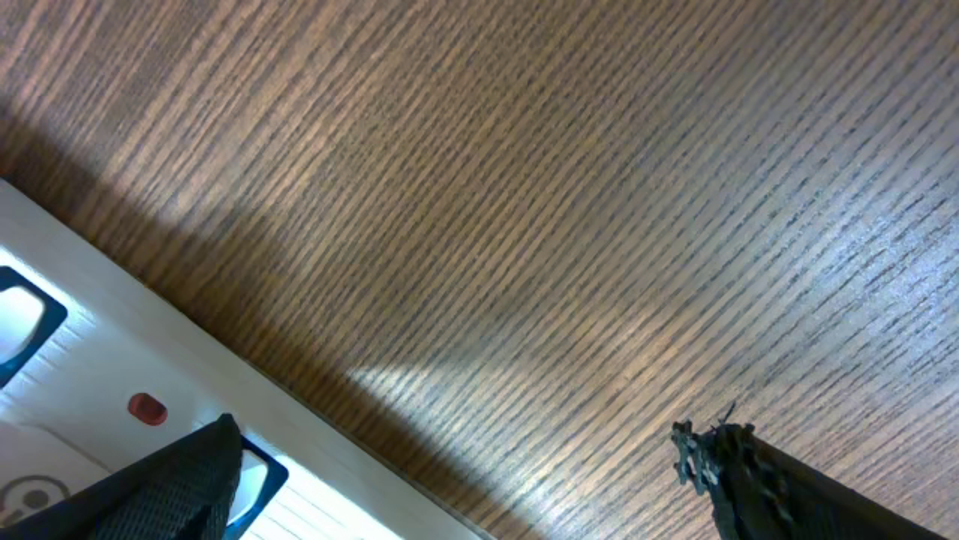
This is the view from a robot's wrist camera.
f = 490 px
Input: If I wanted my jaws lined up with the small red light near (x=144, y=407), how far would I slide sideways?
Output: left by 66 mm
